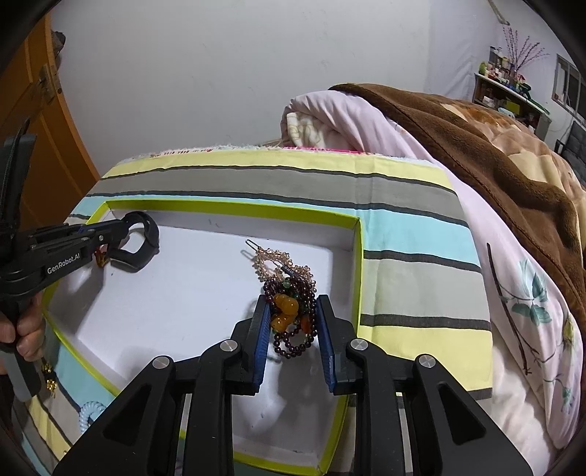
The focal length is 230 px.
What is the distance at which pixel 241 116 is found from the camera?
1.04 m

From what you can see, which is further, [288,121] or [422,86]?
[422,86]

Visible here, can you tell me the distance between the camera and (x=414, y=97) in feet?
1.29

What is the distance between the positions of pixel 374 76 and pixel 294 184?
1.33 metres

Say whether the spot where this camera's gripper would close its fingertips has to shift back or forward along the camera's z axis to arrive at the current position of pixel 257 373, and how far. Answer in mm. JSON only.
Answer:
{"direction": "back", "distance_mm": 60}

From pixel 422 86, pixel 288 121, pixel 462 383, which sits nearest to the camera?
pixel 462 383

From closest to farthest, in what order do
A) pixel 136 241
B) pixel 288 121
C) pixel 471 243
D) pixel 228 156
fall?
pixel 471 243, pixel 136 241, pixel 228 156, pixel 288 121

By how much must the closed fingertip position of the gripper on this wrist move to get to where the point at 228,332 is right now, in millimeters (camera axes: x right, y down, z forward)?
(-42, 20, 5)

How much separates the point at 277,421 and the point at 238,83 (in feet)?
4.06

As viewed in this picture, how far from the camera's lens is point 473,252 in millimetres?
153

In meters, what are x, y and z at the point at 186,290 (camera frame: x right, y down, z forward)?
(-0.080, 0.034, 0.155)

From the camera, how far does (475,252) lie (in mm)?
153

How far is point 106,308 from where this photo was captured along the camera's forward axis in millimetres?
146

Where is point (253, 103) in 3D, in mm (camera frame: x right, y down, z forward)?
(-201, -748, 1000)

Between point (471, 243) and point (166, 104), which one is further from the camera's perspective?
point (166, 104)

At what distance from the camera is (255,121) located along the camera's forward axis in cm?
108.3

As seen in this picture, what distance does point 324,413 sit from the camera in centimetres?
9.8

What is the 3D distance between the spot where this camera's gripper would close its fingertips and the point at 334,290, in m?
0.03

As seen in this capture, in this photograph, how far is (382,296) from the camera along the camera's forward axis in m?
0.14

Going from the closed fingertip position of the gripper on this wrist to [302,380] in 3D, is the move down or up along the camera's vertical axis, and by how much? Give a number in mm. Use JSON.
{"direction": "down", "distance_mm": 41}

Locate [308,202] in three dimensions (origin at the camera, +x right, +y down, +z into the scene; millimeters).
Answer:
(15, -40, 205)

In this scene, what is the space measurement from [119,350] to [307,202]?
0.21 m

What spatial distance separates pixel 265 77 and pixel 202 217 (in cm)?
110.3

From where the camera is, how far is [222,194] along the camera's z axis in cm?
22.5

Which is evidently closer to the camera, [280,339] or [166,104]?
[280,339]

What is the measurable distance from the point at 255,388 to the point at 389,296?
10.8 centimetres

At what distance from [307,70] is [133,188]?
3.648 ft
